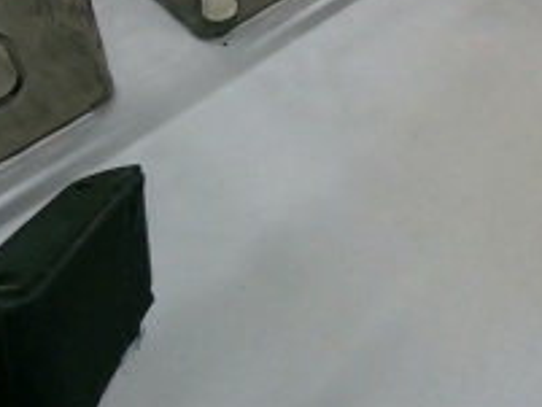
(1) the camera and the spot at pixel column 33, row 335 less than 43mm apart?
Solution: no
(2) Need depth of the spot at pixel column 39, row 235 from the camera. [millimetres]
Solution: Looking through the camera, the spot at pixel column 39, row 235 is about 77mm away.
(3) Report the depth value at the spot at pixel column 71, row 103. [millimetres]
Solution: The camera is separated from the spot at pixel column 71, row 103 by 233mm.
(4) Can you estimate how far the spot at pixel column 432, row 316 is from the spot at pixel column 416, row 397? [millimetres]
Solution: The 3D distance between the spot at pixel column 416, row 397 and the spot at pixel column 432, row 316 comes to 29mm.
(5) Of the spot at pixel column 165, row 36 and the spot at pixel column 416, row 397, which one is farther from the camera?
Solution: Of the pair the spot at pixel column 416, row 397 and the spot at pixel column 165, row 36, the one farther out is the spot at pixel column 165, row 36.
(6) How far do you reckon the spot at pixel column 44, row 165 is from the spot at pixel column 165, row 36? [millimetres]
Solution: The direct distance between the spot at pixel column 44, row 165 and the spot at pixel column 165, row 36 works out to 81mm.
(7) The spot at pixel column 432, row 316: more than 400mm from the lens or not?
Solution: no
